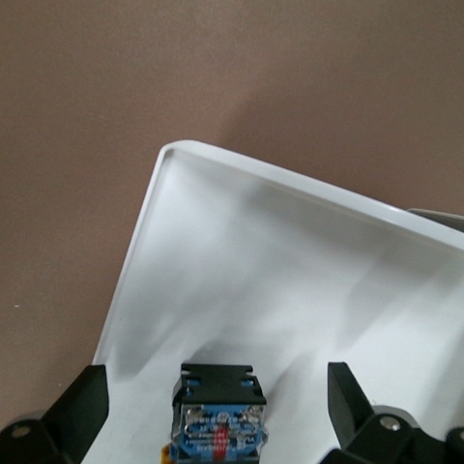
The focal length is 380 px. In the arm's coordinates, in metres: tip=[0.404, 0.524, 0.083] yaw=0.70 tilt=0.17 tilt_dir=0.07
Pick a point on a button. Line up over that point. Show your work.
Button: pixel (221, 417)
Going straight down, the gripper lands at: (217, 369)
Gap right in the picture ≈ -0.001 m
Gap up in the picture ≈ -0.002 m
Picture right, in the arm's axes = (cos(yaw), sin(yaw)) = (cos(0.70), sin(0.70)) = (0.765, 0.644)
Picture up, in the arm's axes = (-sin(yaw), cos(yaw)) = (-0.644, 0.765)
Move = gap right × picture right + gap up × picture up = -0.001 × (0.765, 0.644) + (-0.002) × (-0.644, 0.765) = (0.001, -0.002) m
Goal = tip + move = (0.404, 0.524) + (0.001, -0.002) = (0.405, 0.522) m
Distance to move = √(0.001² + (-0.002)²) = 0.002 m
Already lined up (within 0.02 m)? 0.002 < 0.02, so yes
